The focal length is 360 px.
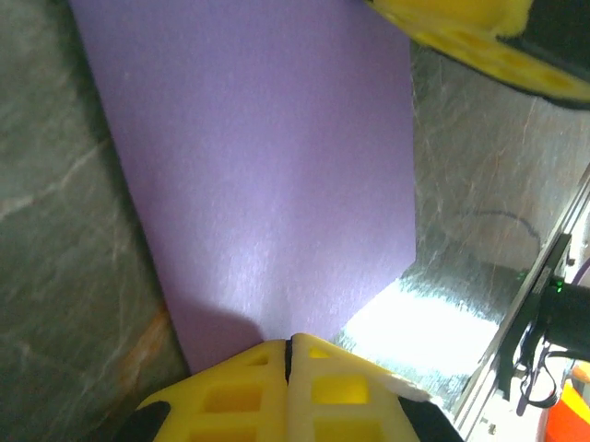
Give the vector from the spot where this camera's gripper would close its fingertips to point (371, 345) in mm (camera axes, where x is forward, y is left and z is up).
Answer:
(36, -28, -10)

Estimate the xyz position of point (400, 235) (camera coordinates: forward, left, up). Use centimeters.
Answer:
(12.9, -3.9, -0.5)

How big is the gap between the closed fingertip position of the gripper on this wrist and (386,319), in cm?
5.4

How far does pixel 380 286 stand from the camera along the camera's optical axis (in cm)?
12.6

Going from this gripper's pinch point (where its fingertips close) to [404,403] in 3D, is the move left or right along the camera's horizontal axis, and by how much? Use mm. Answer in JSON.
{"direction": "right", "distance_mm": 18}

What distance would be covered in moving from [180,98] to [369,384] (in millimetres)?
62

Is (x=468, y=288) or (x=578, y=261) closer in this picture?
(x=468, y=288)

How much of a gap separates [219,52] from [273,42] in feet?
0.044

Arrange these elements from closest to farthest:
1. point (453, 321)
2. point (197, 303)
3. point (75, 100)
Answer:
1. point (75, 100)
2. point (197, 303)
3. point (453, 321)

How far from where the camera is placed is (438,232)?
0.154 meters

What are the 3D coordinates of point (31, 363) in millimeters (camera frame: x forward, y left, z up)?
(54, 39, -21)

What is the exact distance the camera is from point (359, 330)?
121 mm

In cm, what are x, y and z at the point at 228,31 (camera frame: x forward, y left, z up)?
(6.6, 1.1, 3.5)

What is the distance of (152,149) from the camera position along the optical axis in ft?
0.198

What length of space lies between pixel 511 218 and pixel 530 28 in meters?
0.200

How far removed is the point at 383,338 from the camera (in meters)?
0.136

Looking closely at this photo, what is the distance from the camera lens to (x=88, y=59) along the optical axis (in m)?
0.051

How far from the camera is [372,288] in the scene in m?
0.122

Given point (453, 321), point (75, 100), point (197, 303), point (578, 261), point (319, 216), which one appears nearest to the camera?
point (75, 100)

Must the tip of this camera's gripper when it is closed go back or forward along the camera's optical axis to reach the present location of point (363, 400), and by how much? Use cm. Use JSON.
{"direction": "back", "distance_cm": 2.3}

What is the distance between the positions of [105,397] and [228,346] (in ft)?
0.085

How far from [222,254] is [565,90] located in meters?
0.082

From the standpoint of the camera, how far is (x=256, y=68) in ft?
0.236

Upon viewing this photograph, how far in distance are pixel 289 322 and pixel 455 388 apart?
0.178 meters

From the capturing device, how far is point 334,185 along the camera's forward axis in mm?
97

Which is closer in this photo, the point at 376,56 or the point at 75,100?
the point at 75,100

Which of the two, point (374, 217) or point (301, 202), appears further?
point (374, 217)
